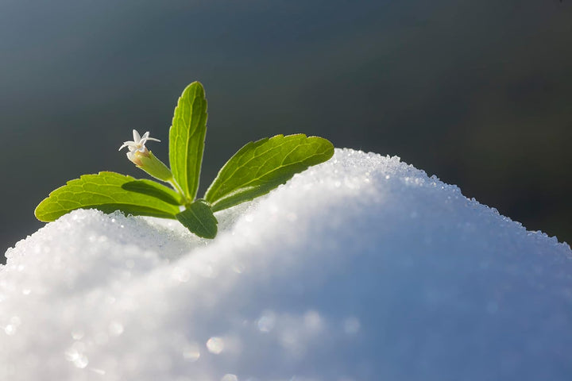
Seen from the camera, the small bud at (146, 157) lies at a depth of 0.124 m.
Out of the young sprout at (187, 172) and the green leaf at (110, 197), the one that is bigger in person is the young sprout.
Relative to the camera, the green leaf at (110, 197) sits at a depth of 0.119 m.
